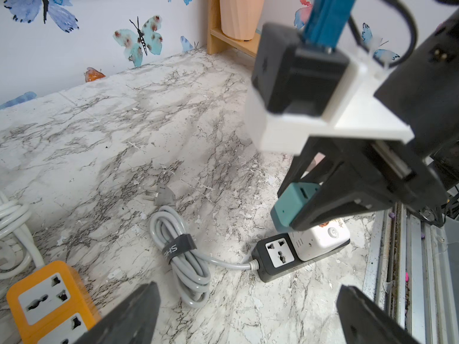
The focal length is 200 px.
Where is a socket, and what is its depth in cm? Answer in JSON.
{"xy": [47, 295], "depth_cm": 20.5}
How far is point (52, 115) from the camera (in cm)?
39.1
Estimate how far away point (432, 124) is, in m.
0.103
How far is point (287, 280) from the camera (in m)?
0.295
